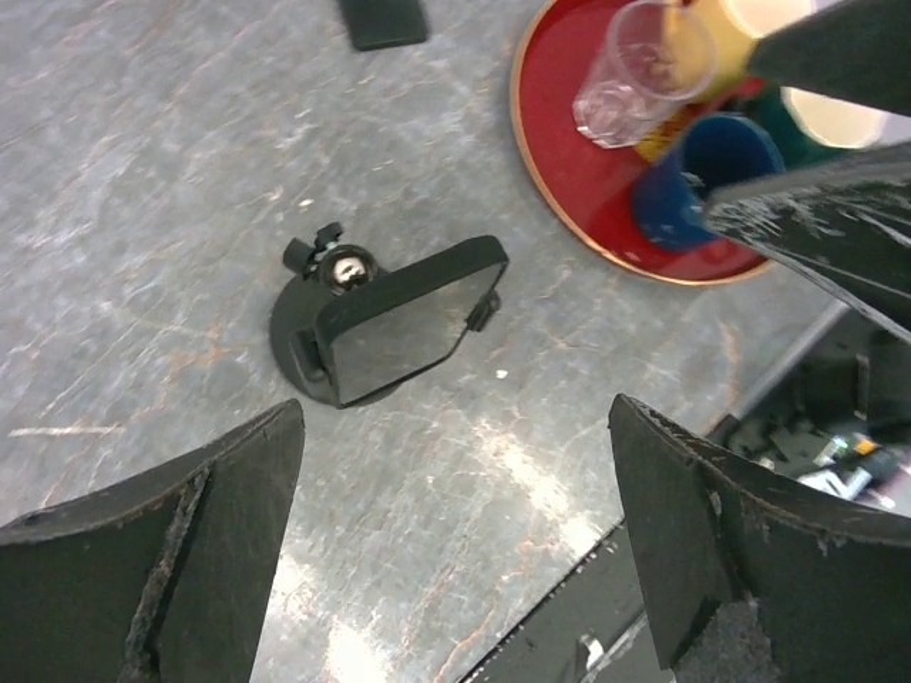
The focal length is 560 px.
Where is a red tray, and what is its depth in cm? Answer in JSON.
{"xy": [584, 178], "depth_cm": 48.2}
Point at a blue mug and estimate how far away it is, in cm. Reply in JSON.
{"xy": [722, 150], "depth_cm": 43.8}
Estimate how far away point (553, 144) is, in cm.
48.3
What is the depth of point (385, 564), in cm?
40.2
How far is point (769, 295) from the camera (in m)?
0.50
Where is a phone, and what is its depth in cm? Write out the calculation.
Location: (380, 24)
Endpoints: (348, 25), (427, 25)
Size in the image = 427 - 348 = 79 px
True size ≈ 6.7 cm
Distance = focal length * true size / size in the image = 560 * 6.7 / 79 = 47.5 cm
